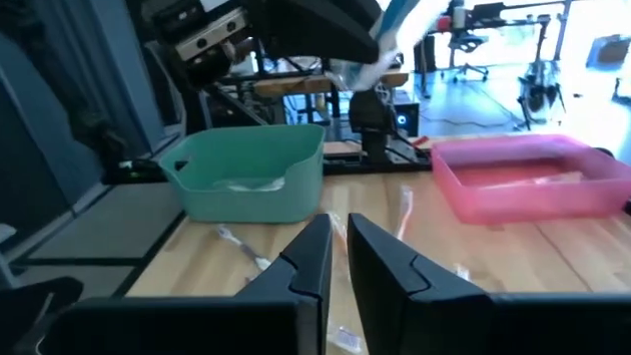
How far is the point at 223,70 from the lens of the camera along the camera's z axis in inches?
8.34

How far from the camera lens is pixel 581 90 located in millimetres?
3483

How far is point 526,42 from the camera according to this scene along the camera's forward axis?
3.734 metres

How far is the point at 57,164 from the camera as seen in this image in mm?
2291

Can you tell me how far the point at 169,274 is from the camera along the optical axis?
47.4 centimetres

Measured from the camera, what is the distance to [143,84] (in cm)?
330.1

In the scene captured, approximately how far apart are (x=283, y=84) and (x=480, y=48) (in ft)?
11.407

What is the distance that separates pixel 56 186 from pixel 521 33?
472.9 centimetres

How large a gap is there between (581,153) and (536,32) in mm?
3988

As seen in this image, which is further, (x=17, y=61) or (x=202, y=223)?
(x=17, y=61)

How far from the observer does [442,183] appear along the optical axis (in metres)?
0.576

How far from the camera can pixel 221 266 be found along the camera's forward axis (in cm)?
47.8

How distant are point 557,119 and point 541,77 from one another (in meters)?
0.425

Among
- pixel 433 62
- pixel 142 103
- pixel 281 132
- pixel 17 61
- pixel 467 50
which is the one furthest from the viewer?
pixel 433 62

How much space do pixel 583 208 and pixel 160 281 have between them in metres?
0.627

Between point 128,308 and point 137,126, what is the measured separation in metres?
3.690

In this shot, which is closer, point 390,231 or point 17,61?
point 390,231

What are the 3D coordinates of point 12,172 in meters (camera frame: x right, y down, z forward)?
(-1.890, -0.028, 1.997)

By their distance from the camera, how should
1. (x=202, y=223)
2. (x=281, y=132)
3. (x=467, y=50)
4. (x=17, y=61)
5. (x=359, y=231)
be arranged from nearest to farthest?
(x=359, y=231) → (x=202, y=223) → (x=281, y=132) → (x=17, y=61) → (x=467, y=50)

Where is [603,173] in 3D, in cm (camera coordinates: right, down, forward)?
(46.0, -0.6, 51.6)

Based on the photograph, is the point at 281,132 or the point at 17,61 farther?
the point at 17,61

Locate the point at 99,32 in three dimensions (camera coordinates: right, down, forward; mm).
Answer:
(-1862, -1248, 2754)

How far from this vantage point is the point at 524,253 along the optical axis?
0.439m
